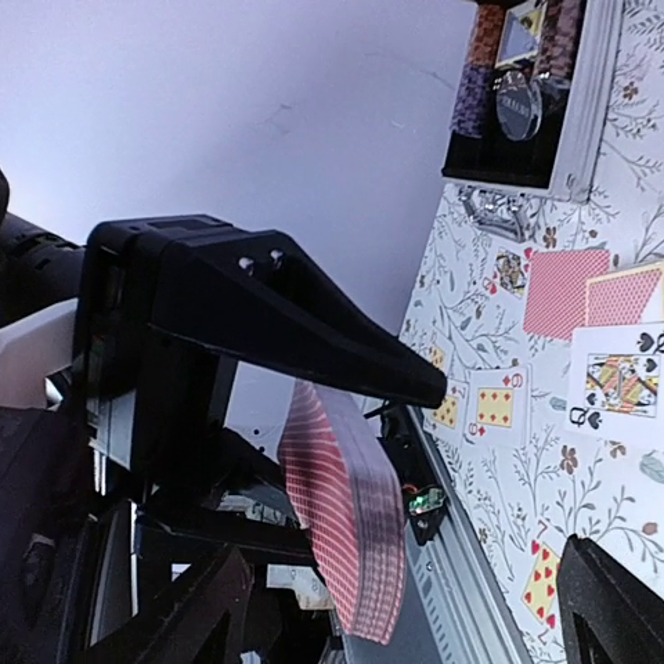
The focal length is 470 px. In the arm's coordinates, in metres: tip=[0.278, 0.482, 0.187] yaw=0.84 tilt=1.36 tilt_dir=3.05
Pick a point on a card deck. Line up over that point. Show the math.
Card deck: at (627, 367)
Going straight down, the gripper lands at: (400, 570)
Offset right in the picture ~ -0.061 m (measured in the arm's xy plane; from this camera angle, the point appears right of the landing spot)
Offset up in the picture ~ 0.088 m
Picture right, in the arm's axes = (cos(yaw), sin(yaw)) = (cos(0.84), sin(0.84)) = (0.667, 0.745)
Picture up, in the arm's axes = (-sin(yaw), cos(yaw)) = (-0.745, 0.667)
Move = offset right * picture right + offset up * picture up = -0.061 * (0.667, 0.745) + 0.088 * (-0.745, 0.667) = (-0.106, 0.013) m
Target = tip + move = (0.278, 0.482) + (-0.106, 0.013) = (0.172, 0.495) m
Length of the move = sqrt((-0.106)**2 + 0.013**2) = 0.107 m
Lined up before moving (within 0.02 m)? 0.107 >= 0.02, so no
